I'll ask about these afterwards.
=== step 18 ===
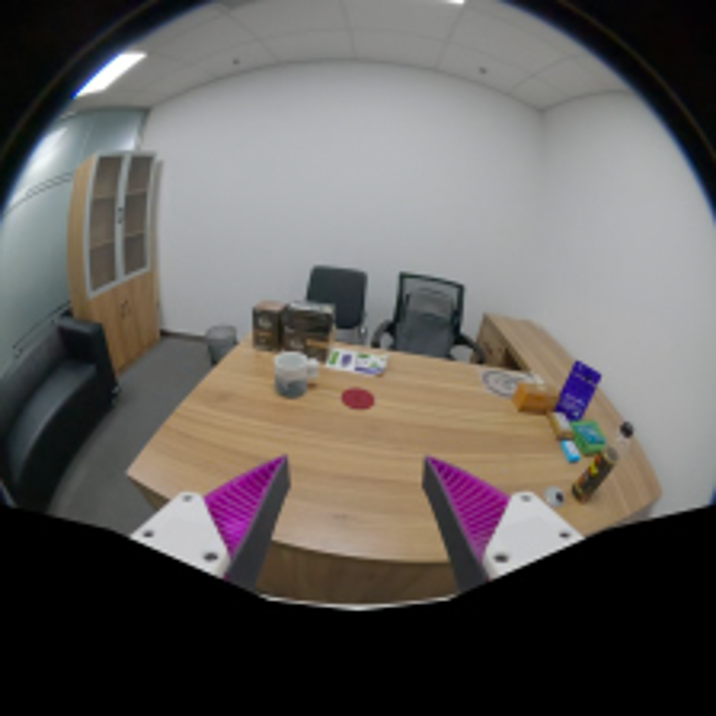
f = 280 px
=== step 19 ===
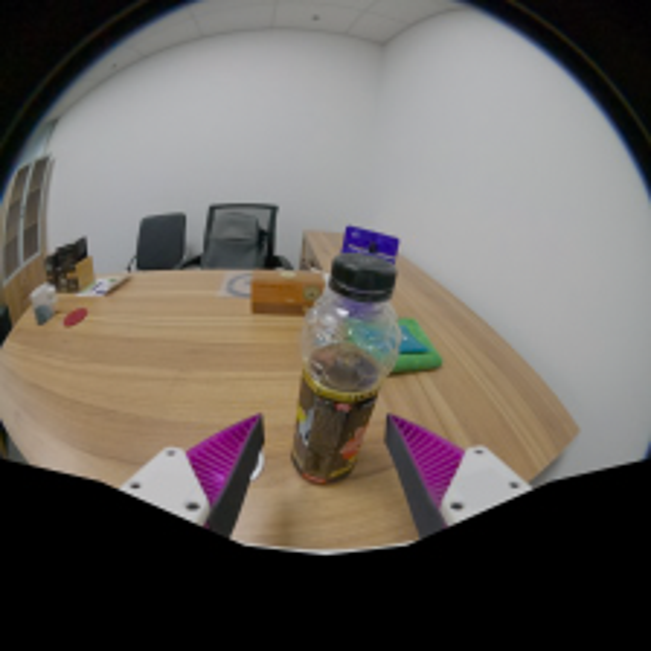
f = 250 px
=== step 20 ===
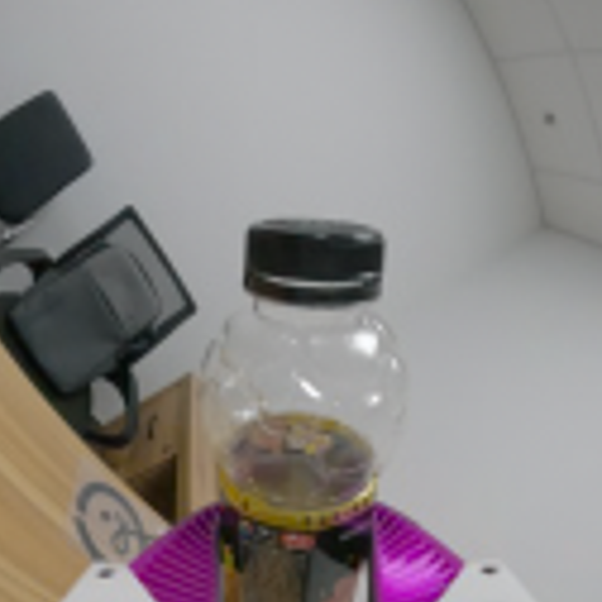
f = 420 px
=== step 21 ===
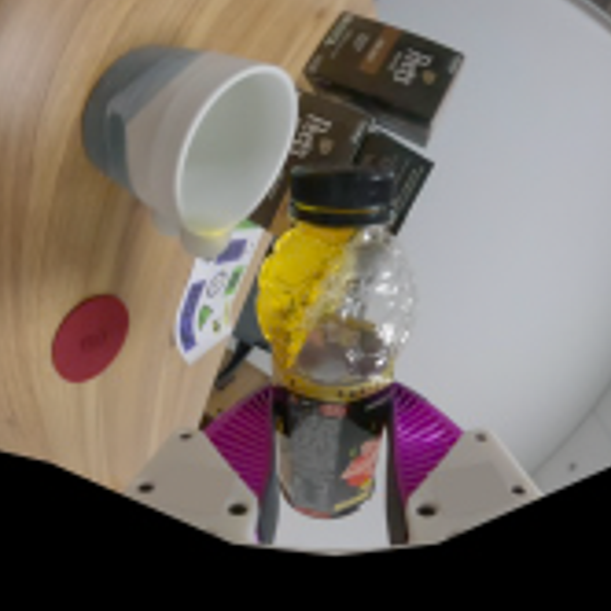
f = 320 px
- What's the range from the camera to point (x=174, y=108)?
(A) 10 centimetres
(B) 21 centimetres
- A
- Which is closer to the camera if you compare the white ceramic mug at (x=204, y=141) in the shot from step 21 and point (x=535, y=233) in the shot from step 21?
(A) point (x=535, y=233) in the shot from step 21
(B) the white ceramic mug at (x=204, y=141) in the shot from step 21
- B
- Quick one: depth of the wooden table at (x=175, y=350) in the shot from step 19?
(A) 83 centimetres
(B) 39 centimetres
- B
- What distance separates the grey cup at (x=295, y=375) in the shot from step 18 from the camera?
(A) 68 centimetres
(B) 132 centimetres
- A
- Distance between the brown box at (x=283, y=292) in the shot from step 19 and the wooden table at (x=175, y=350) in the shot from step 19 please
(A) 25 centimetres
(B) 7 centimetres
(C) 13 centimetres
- A
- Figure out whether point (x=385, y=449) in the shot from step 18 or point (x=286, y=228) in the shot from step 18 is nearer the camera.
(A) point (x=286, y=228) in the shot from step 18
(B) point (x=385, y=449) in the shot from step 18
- B
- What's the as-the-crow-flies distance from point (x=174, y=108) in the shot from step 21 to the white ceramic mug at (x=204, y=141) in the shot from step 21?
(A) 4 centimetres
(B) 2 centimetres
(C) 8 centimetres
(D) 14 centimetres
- C
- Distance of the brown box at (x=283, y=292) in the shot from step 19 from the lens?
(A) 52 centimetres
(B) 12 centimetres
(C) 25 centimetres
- A
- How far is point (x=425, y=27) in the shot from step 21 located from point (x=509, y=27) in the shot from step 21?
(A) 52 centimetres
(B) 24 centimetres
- A
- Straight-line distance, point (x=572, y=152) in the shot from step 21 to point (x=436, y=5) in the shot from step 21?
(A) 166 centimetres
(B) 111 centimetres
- B
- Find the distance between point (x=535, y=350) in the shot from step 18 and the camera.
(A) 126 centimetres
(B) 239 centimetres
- A
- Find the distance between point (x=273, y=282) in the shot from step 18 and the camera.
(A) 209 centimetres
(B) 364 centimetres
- A
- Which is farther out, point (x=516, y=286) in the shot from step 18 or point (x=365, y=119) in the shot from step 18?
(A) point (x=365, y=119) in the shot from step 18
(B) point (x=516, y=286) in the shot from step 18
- B
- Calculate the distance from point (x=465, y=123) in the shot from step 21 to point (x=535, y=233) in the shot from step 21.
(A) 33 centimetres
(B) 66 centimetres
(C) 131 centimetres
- B
